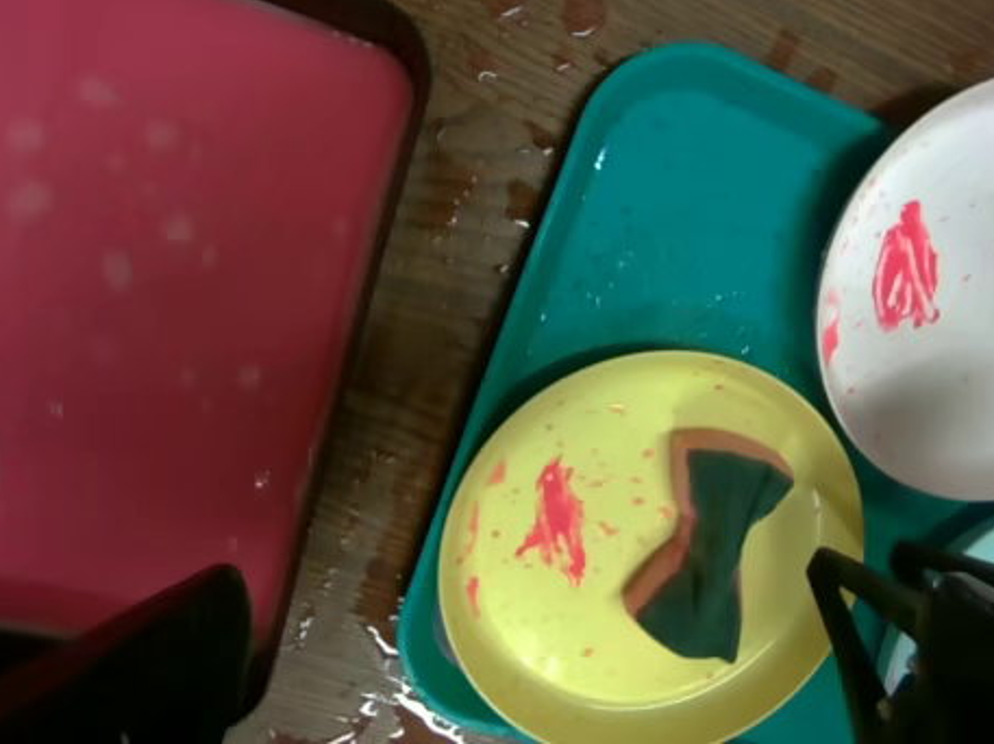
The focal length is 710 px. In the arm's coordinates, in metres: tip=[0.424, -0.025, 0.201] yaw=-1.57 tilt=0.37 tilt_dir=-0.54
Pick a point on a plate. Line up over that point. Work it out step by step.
Plate: pixel (564, 512)
Spot straight below the gripper: (491, 368)
Error right in the picture ≈ 0.031 m
Error up in the picture ≈ -0.066 m
Picture right, in the arm's axes = (cos(yaw), sin(yaw)) = (cos(-1.57), sin(-1.57)) = (0.001, -1.000)
Picture up, in the arm's axes = (-sin(yaw), cos(yaw)) = (1.000, 0.001)
Move = error right × picture right + error up × picture up = 0.031 × (0.001, -1.000) + (-0.066) × (1.000, 0.001) = (-0.066, -0.031) m
New position = tip + move = (0.424, -0.025) + (-0.066, -0.031) = (0.358, -0.056) m
Length of the move = √((-0.066)² + (-0.031)²) = 0.073 m
Lined up to begin with (within 0.02 m)? 0.073 ≥ 0.02, so no
